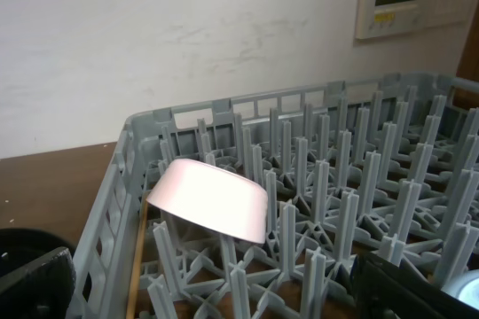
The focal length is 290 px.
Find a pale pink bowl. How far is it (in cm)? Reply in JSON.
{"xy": [212, 198], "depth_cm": 23.5}
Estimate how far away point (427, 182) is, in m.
0.36
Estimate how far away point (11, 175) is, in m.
0.56
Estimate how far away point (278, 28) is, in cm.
55.2
